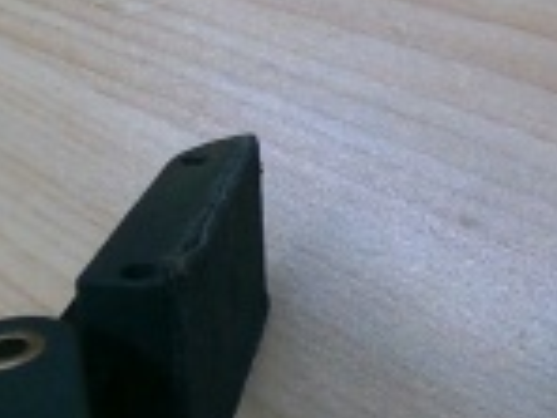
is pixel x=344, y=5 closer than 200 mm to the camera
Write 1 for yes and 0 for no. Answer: 1
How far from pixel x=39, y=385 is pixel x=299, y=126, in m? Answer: Around 0.065 m.
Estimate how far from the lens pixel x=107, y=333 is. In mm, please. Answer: About 71 mm from the camera.
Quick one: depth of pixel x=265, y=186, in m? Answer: The camera is 0.117 m from pixel x=265, y=186.
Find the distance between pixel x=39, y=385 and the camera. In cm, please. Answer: Roughly 6.5 cm from the viewpoint.
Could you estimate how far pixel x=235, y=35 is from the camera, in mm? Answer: Somewhere near 130 mm.
